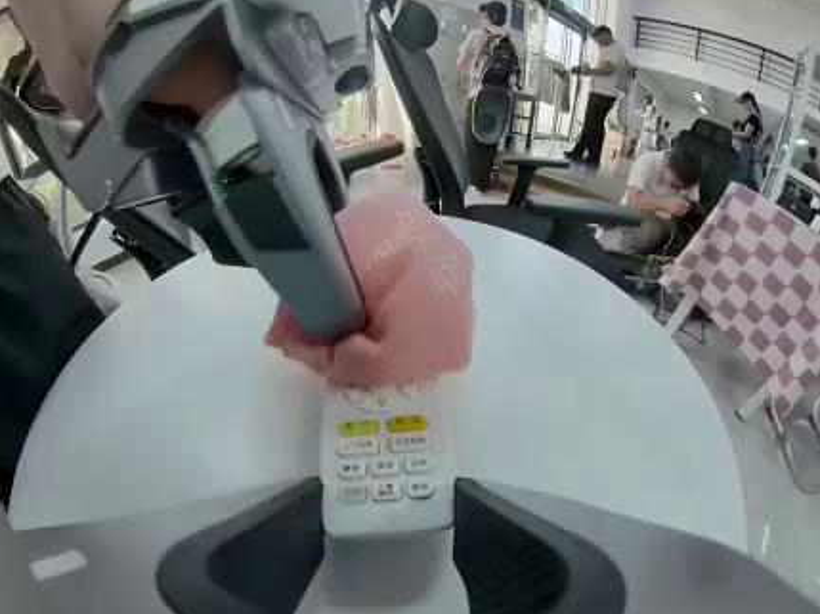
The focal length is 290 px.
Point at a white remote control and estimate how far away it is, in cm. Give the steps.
Pixel: (385, 446)
Edge pixels: (321, 464), (451, 459)
Span in pixels = sqrt((451 - 321)^2 + (464 - 459)^2) = 130 px
Actual span ≈ 4.8 cm
Distance = focal length * actual span / span in pixels = 290 * 4.8 / 130 = 10.7 cm
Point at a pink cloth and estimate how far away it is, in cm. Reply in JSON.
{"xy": [410, 266], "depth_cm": 11.3}
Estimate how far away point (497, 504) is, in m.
0.070
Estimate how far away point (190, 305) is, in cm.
21.9
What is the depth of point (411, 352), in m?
0.120
